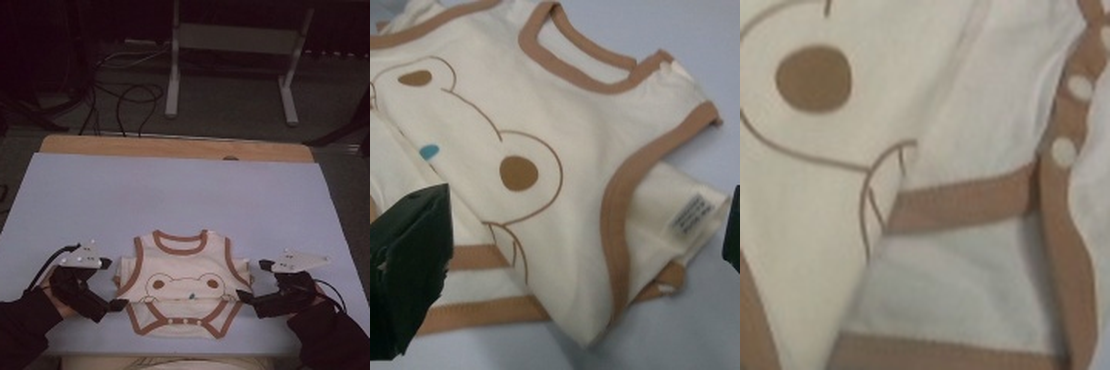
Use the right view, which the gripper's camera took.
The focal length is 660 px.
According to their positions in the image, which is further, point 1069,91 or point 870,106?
point 1069,91

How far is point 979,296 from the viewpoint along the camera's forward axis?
175 mm

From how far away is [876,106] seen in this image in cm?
17.6

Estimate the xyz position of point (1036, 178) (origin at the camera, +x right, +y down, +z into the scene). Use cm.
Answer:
(3.0, -0.2, 19.9)

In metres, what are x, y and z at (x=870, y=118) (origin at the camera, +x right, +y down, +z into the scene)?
(-0.014, -0.017, 0.173)

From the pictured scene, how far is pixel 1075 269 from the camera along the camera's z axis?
18.6 cm

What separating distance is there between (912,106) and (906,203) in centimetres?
2.7

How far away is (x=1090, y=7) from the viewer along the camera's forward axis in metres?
0.251

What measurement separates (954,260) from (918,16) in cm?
7.2

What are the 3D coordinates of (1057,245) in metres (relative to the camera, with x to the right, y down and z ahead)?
(0.033, 0.016, 0.187)

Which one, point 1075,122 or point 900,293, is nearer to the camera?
point 900,293

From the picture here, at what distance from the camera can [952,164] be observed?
0.626 ft

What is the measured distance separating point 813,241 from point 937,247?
37 mm

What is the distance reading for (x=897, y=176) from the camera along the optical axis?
0.174 metres

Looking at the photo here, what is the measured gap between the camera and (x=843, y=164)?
16.4 cm

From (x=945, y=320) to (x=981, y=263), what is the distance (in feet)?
0.067

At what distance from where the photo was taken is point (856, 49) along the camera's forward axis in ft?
0.601

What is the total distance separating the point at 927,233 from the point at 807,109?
1.79 inches

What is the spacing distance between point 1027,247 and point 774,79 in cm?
8.1

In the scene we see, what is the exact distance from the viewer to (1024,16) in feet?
0.774
